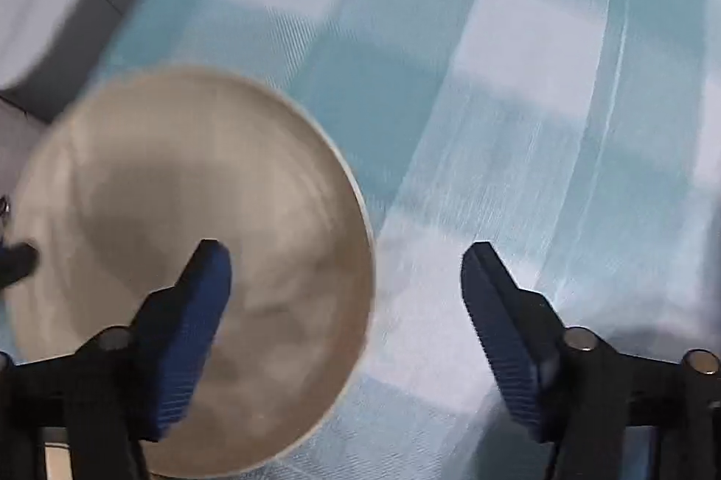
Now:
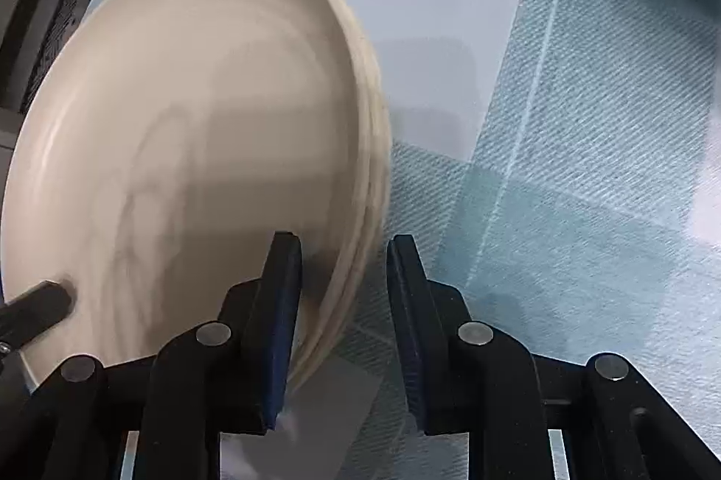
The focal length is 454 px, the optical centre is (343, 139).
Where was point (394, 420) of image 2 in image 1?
out of view
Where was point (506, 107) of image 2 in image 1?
out of view
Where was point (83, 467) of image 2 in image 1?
on the gripper
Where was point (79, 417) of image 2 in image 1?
on the gripper
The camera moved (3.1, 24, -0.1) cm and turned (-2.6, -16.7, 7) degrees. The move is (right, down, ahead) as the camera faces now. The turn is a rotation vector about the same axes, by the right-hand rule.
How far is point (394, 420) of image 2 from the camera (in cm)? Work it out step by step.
In image 1: out of view, so can't triangulate
Estimated depth ≈ 13.0 cm
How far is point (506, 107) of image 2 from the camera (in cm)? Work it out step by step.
In image 1: out of view, so can't triangulate
Estimated depth ≈ 14.1 cm
